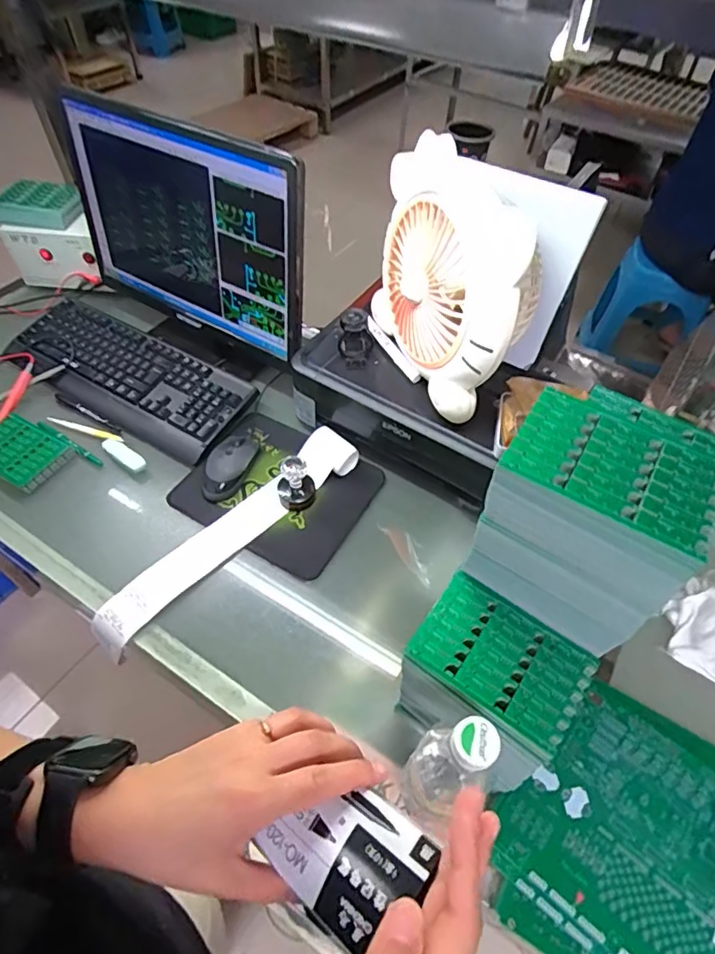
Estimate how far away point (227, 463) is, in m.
0.75
